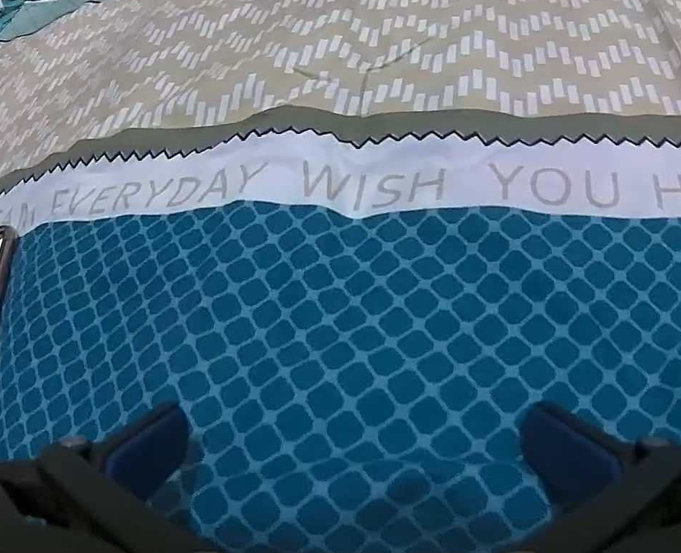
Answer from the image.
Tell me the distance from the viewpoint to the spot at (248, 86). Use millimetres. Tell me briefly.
About 272mm.
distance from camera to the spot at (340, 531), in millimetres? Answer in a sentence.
That's 145mm.
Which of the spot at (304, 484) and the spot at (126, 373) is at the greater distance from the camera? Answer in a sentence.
The spot at (126, 373) lies farther out.
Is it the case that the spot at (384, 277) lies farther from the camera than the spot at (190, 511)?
Yes.
